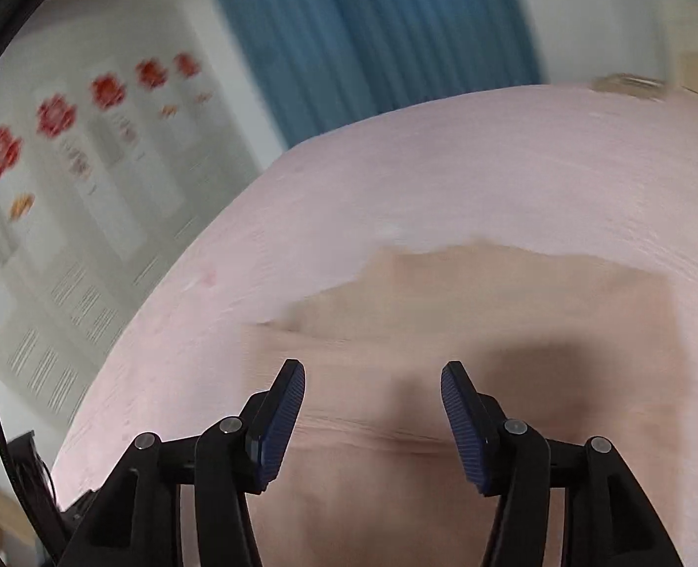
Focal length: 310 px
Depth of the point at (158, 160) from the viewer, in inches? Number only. 57.9
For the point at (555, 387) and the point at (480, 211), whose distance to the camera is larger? point at (480, 211)
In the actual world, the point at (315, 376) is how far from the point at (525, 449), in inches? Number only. 9.4
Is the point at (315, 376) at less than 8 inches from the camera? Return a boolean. False
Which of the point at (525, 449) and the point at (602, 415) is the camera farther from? point at (602, 415)
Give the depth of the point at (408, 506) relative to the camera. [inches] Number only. 6.3
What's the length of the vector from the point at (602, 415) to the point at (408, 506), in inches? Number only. 5.9
